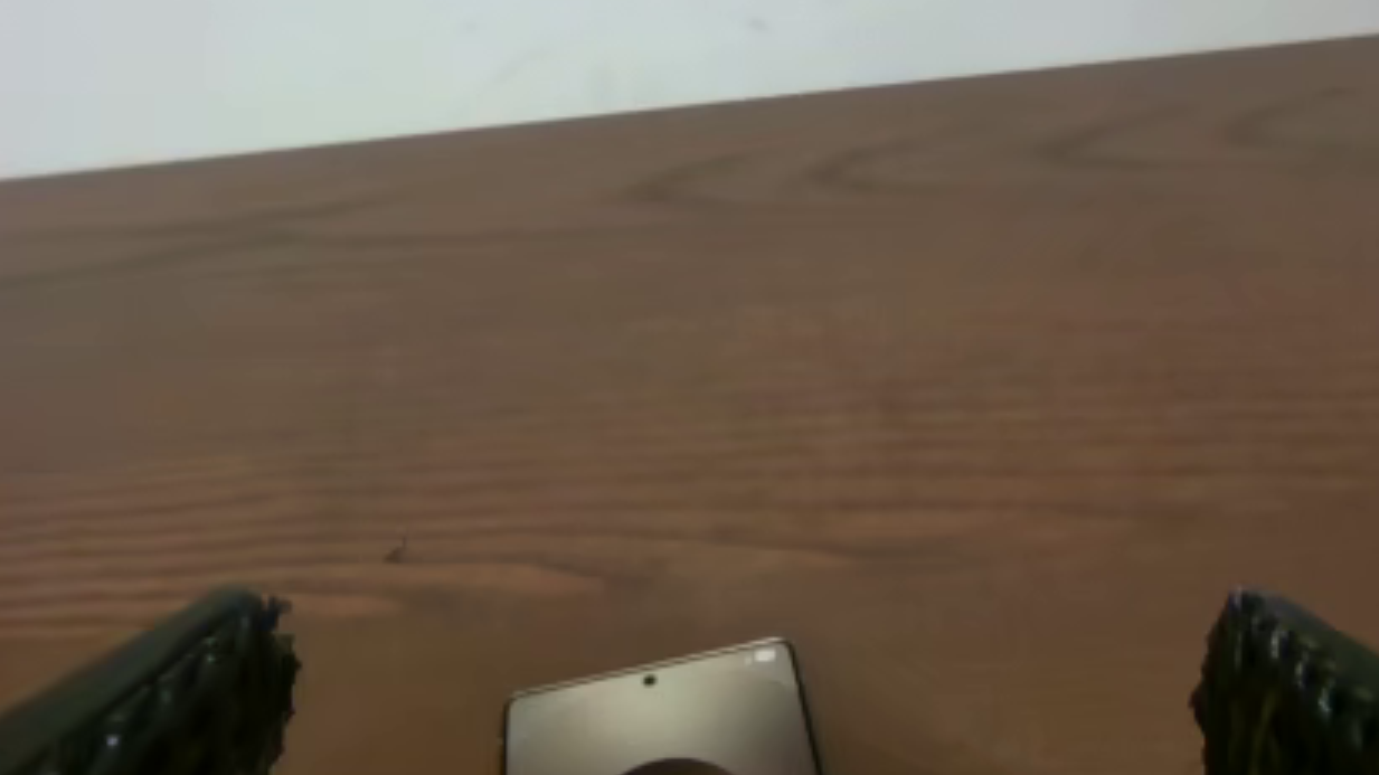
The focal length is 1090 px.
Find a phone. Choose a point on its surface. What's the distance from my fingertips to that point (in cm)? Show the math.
Where the fingertips would meet: at (742, 655), depth ≈ 9.5 cm
Phone: at (659, 773), depth ≈ 25.5 cm
Ahead = object depth - fingertip depth = 25.5 - 9.5 = 16.0 cm
Right of the fingertips ≈ -2.1 cm
Down from the fingertips ≈ 8.4 cm
Distance = √(ahead² + right² + down²) = √(16.0² + (-2.1)² + 8.4²) = 18.2 cm
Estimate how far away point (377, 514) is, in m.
0.35
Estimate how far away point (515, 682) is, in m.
0.29
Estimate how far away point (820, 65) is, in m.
0.60
